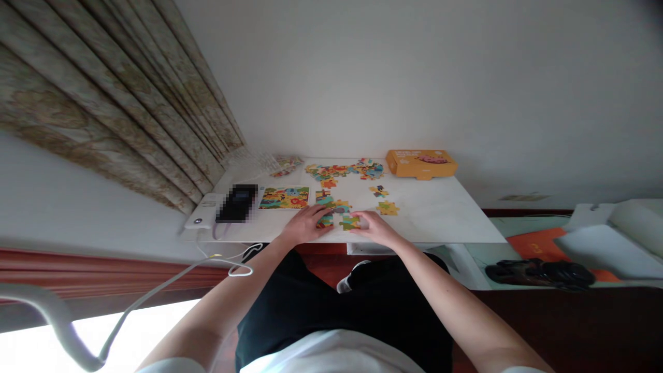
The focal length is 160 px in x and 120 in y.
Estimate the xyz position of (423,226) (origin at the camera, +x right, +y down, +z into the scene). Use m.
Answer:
(0.279, 0.153, 0.472)

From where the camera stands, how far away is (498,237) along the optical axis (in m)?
0.458

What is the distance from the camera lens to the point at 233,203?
528 mm

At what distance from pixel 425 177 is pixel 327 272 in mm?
965

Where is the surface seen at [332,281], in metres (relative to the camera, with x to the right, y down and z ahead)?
(0.021, 0.788, 1.010)

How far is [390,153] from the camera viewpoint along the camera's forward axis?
0.645m

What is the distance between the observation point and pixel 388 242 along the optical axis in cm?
38.5

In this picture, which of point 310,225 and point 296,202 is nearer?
point 310,225

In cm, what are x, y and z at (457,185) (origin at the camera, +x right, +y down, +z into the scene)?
(48.4, -0.8, 60.7)

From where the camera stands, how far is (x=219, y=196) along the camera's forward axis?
52.0 cm

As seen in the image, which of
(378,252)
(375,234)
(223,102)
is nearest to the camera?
(375,234)

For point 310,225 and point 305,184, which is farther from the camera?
point 305,184

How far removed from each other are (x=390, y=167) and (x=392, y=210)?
0.253m

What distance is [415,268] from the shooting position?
0.344 m

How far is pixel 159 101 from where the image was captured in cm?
33.8

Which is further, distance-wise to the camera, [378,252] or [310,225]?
[378,252]

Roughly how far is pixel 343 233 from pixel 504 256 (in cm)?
73.8

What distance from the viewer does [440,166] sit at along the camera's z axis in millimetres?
610

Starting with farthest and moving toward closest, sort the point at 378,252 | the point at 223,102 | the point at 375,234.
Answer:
the point at 378,252 → the point at 223,102 → the point at 375,234

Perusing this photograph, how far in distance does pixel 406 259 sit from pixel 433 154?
54.2cm

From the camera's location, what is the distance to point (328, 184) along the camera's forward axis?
0.593m

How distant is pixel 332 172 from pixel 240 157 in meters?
0.336

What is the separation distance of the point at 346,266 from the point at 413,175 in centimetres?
90.2
